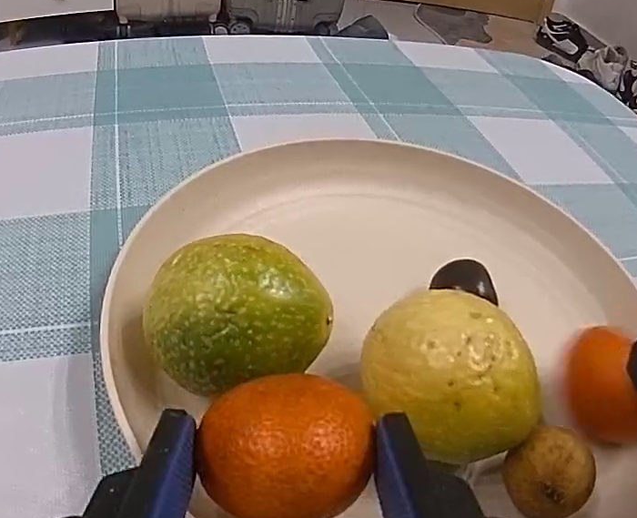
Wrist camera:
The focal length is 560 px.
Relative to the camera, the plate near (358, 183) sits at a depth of 28.8 cm.
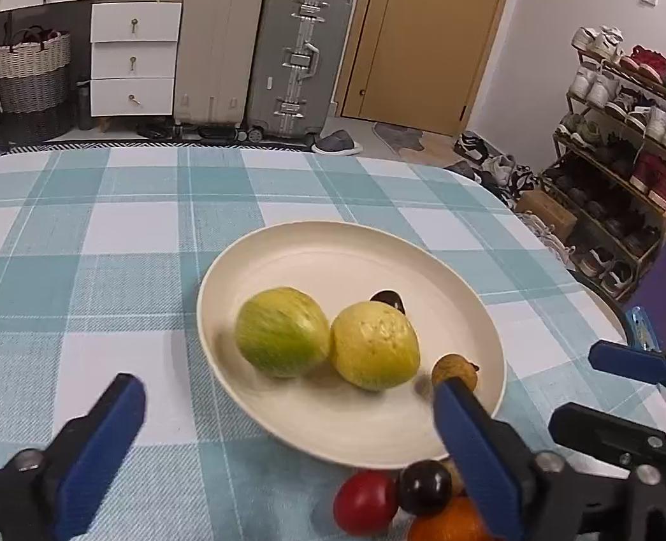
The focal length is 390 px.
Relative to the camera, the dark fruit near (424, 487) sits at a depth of 16.9 cm.
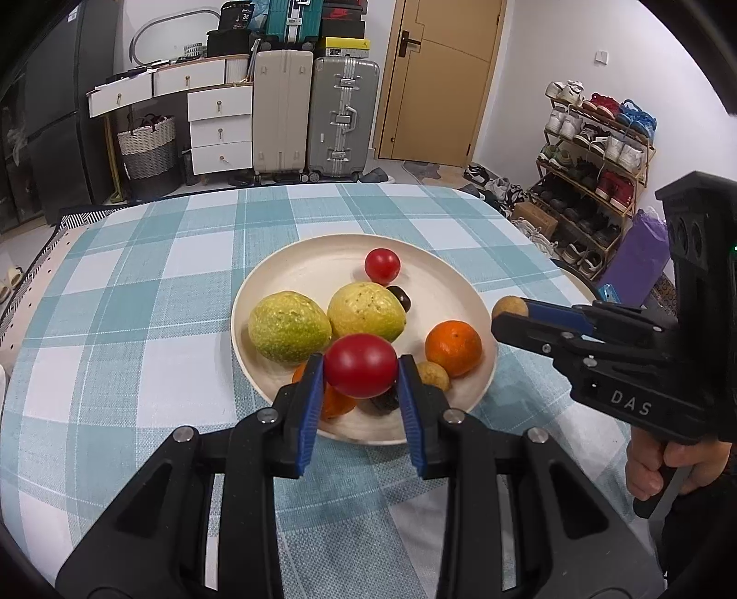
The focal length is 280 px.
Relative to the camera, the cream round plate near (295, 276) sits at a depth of 28.8 cm.
